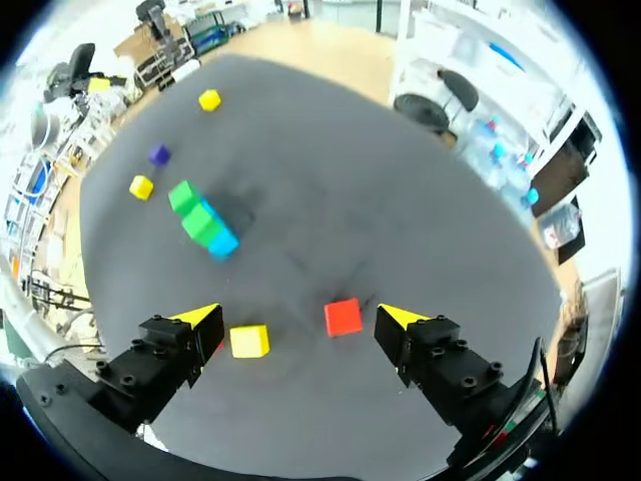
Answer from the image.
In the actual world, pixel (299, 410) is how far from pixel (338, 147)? I'd say 34.5 centimeters.
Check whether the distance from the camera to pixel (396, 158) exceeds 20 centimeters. Yes.
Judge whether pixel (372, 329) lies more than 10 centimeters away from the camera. Yes.
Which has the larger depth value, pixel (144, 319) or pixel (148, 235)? My answer is pixel (148, 235).
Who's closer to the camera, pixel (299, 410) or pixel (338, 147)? Pixel (299, 410) is the nearer one.
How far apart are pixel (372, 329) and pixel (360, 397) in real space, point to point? ~8.3 centimeters
